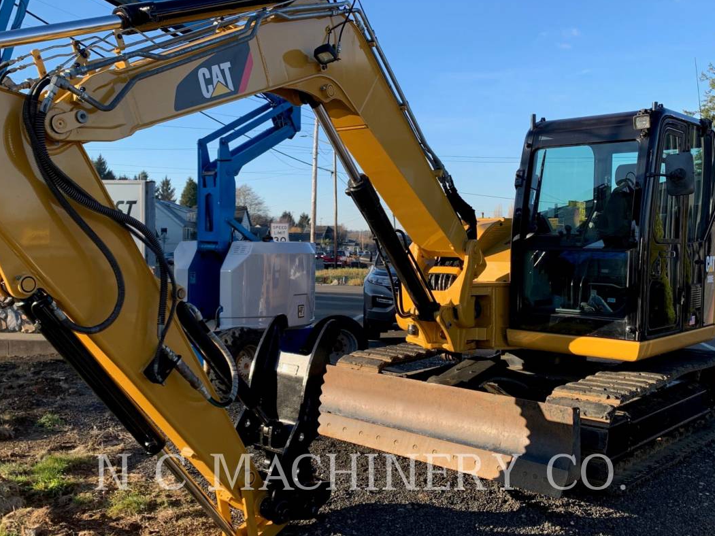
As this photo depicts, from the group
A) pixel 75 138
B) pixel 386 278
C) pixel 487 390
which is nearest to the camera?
pixel 75 138

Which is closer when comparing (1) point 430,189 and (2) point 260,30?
(2) point 260,30

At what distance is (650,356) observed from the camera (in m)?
5.31

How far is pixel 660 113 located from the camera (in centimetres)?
538

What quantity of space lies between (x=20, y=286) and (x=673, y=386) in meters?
5.86

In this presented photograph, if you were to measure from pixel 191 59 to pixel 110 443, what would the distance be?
3.82m

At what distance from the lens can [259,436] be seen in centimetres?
425

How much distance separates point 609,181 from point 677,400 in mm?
2146

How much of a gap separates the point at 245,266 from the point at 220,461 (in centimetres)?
471

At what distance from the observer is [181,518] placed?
4296mm

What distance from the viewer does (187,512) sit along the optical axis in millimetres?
4387

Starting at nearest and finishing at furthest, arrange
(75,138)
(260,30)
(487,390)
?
(75,138) < (260,30) < (487,390)

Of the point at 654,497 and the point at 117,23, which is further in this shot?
the point at 654,497

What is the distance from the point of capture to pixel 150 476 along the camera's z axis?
510 centimetres

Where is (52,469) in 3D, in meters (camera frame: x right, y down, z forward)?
(-2.31, 1.53, 5.07)

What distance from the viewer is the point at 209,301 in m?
8.51

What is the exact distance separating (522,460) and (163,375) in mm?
2465

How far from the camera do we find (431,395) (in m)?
5.08

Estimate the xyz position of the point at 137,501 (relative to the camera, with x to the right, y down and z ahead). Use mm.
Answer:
(-1488, 1583, 4535)

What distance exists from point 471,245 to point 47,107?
12.6 ft

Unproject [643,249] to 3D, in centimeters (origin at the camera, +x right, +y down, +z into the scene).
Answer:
(218, -14, 523)

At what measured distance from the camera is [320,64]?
4.46m

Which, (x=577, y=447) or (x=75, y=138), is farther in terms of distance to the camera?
(x=577, y=447)
